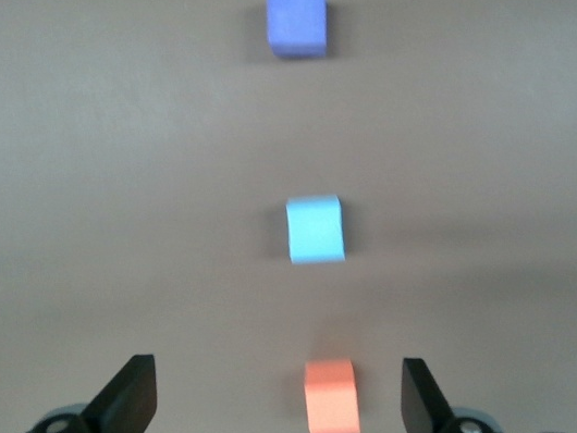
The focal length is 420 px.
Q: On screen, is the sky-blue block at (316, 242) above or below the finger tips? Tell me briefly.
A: In the image, the sky-blue block at (316, 242) is above the finger tips.
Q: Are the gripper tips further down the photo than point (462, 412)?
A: No.
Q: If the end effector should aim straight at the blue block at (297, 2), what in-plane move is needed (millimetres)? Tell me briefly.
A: About 0 millimetres to the right and 244 millimetres up.
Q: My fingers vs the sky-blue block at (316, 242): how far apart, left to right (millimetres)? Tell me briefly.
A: About 20 millimetres to the right, I think.
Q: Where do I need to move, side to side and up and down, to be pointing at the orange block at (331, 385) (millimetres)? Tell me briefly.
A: Just 39 millimetres to the right and 187 millimetres down.
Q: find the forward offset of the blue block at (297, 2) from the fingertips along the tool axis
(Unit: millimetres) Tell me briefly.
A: I'd say 298 millimetres.
